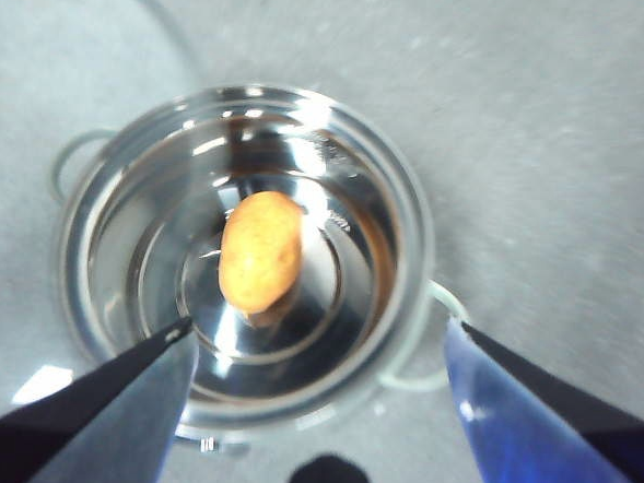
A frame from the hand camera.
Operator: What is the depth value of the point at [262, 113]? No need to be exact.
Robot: The depth of the point at [262, 113] is 13 in.
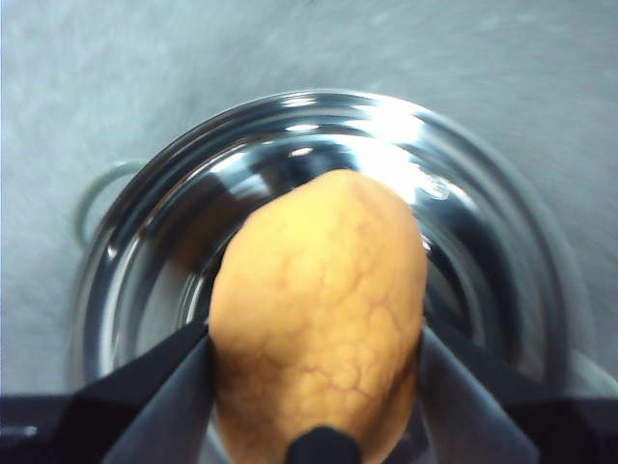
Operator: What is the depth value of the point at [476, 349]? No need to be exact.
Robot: The depth of the point at [476, 349] is 4 in.
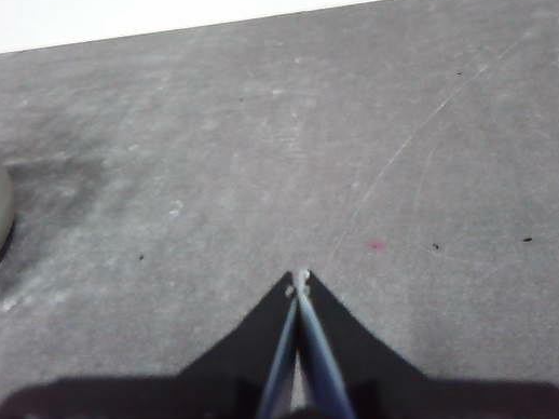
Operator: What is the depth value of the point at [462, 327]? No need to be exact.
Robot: The depth of the point at [462, 327] is 10 in.
